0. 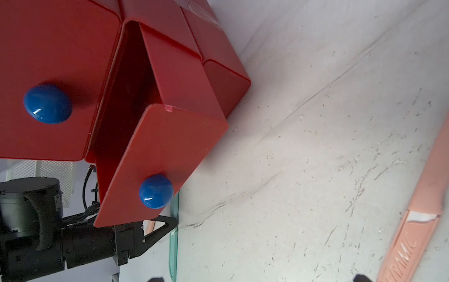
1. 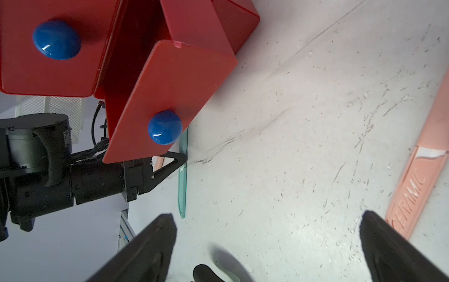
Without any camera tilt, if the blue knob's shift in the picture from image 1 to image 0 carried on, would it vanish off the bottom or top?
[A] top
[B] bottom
B
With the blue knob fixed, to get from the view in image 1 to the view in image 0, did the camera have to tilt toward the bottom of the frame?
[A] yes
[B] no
B
